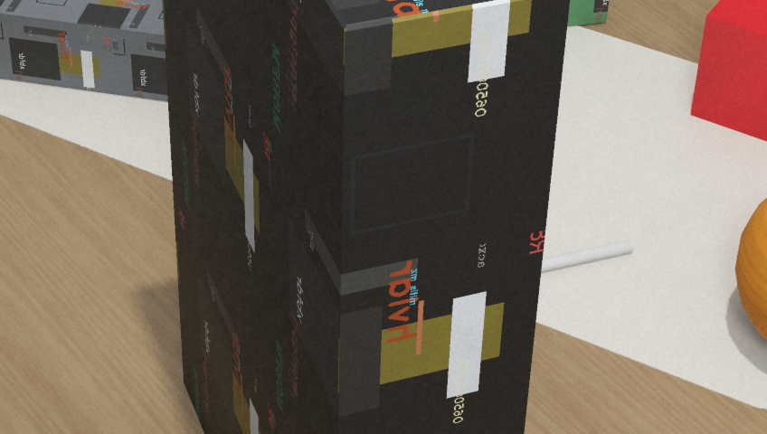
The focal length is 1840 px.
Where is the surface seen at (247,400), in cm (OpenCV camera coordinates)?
(-4.6, 6.3, 62.5)

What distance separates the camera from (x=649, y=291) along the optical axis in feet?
2.597

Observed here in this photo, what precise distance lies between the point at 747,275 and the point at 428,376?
0.855 ft

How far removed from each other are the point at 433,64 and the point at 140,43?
0.448m

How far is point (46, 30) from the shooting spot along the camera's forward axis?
2.885 feet

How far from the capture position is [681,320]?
2.550ft

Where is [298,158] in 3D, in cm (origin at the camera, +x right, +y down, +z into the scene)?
(-2.3, -1.6, 49.5)

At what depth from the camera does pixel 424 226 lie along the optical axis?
1.569 feet

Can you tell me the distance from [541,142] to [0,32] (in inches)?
18.65

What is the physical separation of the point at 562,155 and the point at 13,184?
0.255 metres

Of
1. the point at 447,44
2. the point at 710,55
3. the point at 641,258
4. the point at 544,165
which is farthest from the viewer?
the point at 710,55

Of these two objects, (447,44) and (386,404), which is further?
(386,404)

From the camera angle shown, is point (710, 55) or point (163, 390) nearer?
point (163, 390)

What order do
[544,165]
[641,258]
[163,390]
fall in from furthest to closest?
[641,258] > [163,390] > [544,165]

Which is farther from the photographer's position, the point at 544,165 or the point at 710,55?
the point at 710,55

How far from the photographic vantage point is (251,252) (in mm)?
573

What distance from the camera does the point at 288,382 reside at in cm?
56.1

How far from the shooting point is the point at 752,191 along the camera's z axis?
2.787 ft

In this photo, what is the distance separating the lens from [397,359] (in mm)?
505

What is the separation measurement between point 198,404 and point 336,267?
0.824 feet

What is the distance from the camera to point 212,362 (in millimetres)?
672

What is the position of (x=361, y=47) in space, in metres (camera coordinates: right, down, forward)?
(-0.005, -0.040, 0.436)

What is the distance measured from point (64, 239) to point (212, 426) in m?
0.151
